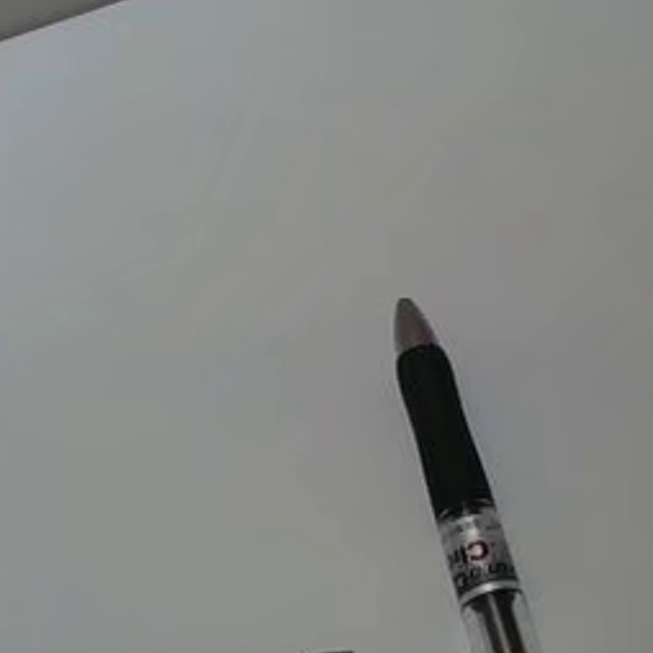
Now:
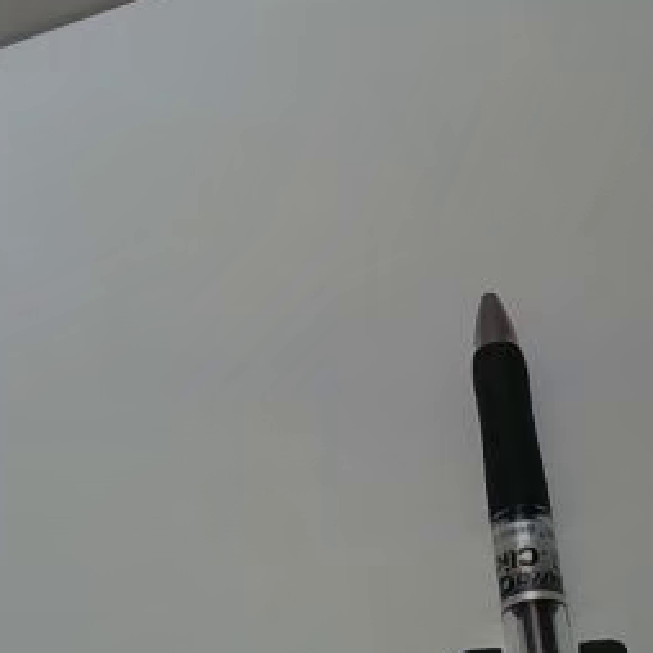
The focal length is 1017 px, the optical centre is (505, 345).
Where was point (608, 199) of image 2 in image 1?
[604, 203]
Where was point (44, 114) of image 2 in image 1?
[35, 111]
